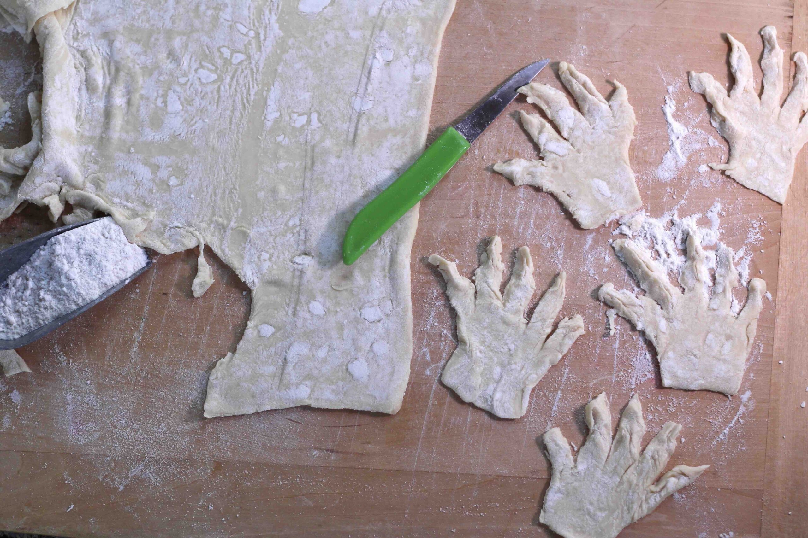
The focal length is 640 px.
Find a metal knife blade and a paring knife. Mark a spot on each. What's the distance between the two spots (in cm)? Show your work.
Metal knife blade: pixel (498, 102), depth ≈ 40.0 cm
Paring knife: pixel (428, 168), depth ≈ 38.4 cm
Gap across the image ≈ 6.3 cm
Depth gap = 40.0 - 38.4 = 1.6 cm
Distance = √(gap across the image² + depth gap²) = √(6.3² + 1.6²) = 6.5 cm
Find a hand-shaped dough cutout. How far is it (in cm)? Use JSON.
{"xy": [503, 333], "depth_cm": 39.2}
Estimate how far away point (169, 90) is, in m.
0.395
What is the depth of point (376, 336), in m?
0.390
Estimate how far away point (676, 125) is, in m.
0.414
